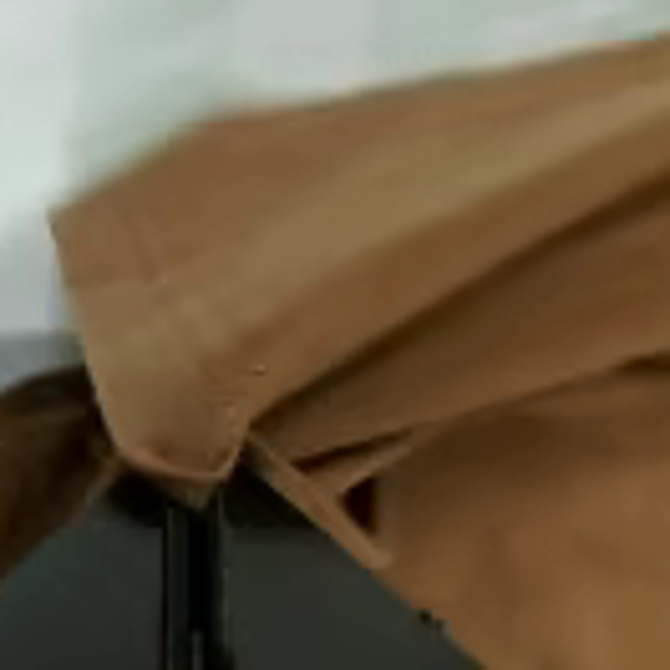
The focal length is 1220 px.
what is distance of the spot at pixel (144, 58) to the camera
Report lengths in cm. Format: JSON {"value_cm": 27.9}
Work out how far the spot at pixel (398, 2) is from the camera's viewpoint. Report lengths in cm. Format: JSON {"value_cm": 31.7}
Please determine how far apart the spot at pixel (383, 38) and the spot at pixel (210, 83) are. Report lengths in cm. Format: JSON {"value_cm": 5.2}
